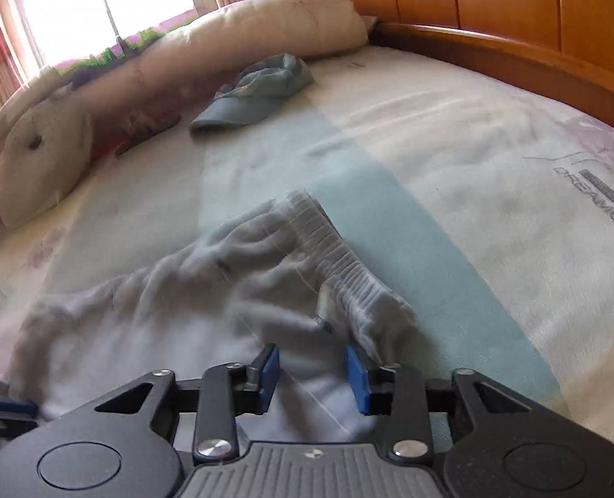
blue cap position in the image: [254, 94]
the spot at [411, 303] depth value: 17.1 cm
